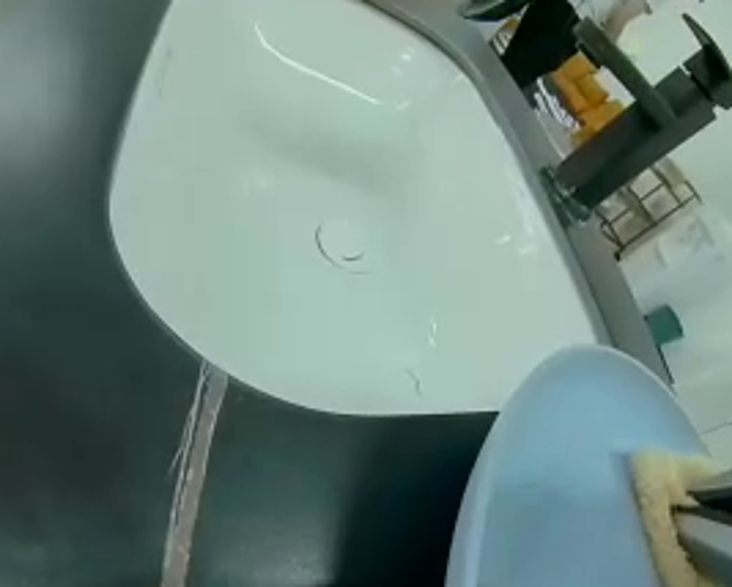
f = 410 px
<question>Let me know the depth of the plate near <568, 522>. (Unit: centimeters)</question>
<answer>13.4 cm</answer>
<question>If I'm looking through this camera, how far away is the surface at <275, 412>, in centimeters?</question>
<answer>11.2 cm</answer>
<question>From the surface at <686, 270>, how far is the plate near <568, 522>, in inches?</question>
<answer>102.4 in</answer>
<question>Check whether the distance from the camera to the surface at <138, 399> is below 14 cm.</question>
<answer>yes</answer>
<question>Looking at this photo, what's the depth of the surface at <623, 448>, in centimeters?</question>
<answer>15.8 cm</answer>
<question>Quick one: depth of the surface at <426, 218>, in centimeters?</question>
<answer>41.8 cm</answer>
